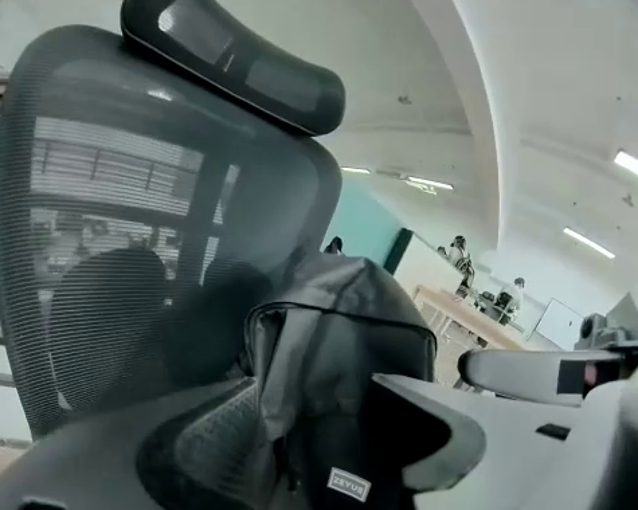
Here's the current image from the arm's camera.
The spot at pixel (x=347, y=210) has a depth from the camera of 0.558 m.
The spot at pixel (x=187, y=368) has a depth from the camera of 0.238 m.
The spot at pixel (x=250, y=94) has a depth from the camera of 0.253 m.
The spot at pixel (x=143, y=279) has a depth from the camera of 0.189 m.
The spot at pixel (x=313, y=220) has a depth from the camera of 0.385 m.
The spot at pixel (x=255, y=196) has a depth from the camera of 0.294 m.
